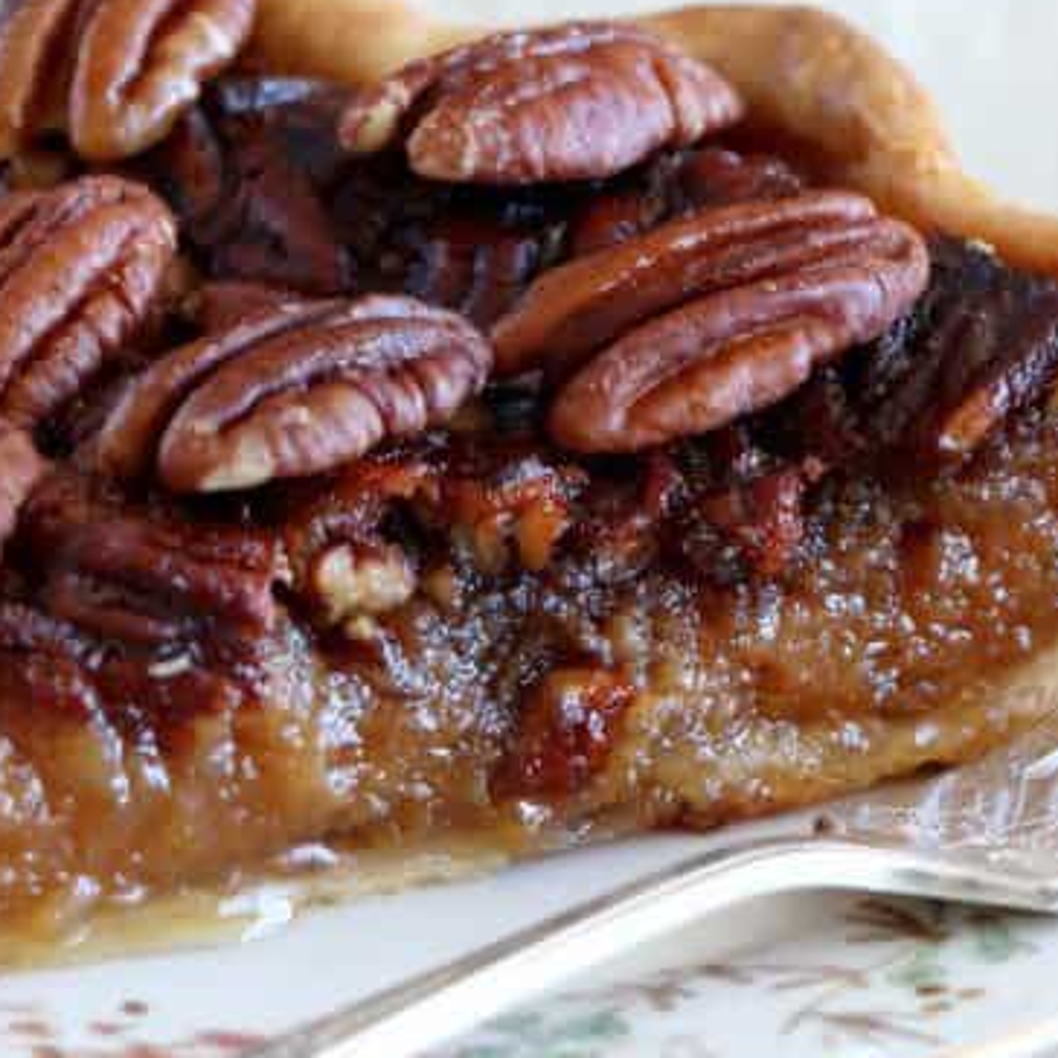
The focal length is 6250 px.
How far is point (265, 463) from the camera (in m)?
0.439
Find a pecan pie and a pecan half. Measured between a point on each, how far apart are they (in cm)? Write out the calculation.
Pecan pie: pixel (422, 454), depth ~ 45.0 cm
Pecan half: pixel (707, 318), depth ~ 45.3 cm
Gap across the image ~ 2.3 cm
Depth gap = 45.3 - 45.0 = 0.3 cm
Straight-line distance = sqrt(gap across the image**2 + depth gap**2) = sqrt(2.3**2 + 0.3**2) = 2.3 cm
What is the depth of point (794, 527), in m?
0.456
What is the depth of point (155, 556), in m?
0.439
